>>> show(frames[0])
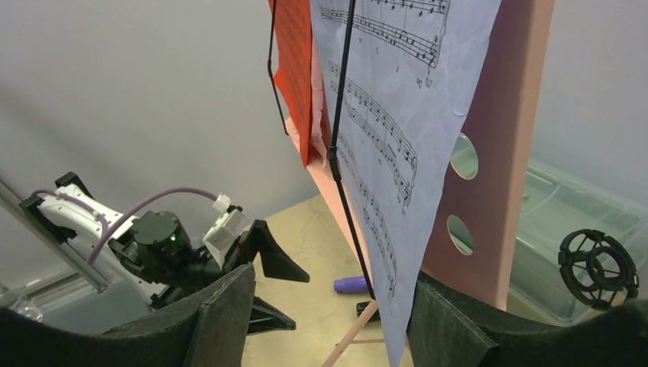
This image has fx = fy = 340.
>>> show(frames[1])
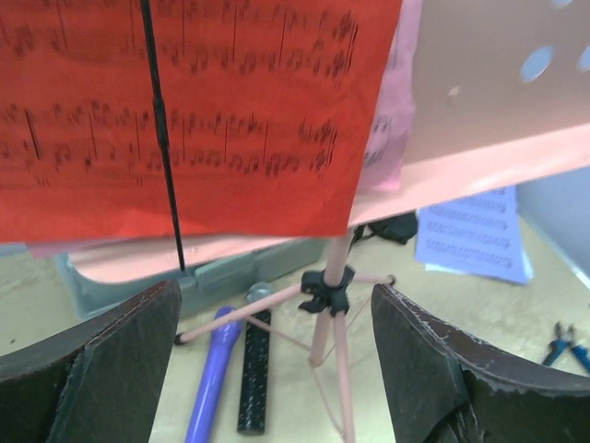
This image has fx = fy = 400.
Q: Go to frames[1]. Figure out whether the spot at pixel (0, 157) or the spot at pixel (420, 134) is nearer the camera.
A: The spot at pixel (0, 157).
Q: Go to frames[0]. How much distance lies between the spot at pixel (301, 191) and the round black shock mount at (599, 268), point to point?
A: Roughly 0.764 m.
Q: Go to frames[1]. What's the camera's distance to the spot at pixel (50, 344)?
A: Roughly 0.086 m.
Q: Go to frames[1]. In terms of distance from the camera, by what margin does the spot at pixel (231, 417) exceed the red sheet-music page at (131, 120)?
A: Roughly 0.395 m.
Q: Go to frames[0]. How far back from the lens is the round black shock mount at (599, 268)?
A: Roughly 0.397 m.
